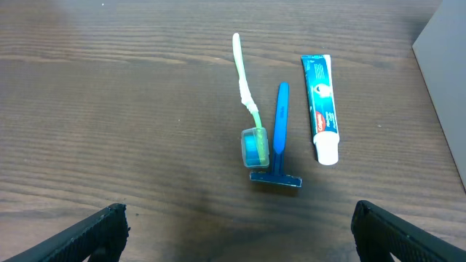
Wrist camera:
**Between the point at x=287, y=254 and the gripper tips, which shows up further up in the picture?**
In the picture, the gripper tips appear further up.

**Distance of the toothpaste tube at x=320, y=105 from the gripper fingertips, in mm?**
It measures 160 millimeters.

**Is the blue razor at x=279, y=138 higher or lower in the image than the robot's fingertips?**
In the image, the blue razor at x=279, y=138 appears higher than the robot's fingertips.

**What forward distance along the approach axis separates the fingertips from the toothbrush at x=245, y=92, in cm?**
It's 17.9 centimeters.

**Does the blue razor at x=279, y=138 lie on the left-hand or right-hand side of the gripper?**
Going by the photo, right.

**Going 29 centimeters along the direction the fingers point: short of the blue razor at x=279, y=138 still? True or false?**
False.

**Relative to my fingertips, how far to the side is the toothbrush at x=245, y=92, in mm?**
Maybe 12 millimeters right.

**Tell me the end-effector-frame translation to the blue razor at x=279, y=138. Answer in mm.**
The gripper should go 42 millimeters right, 28 millimeters down and 119 millimeters forward.

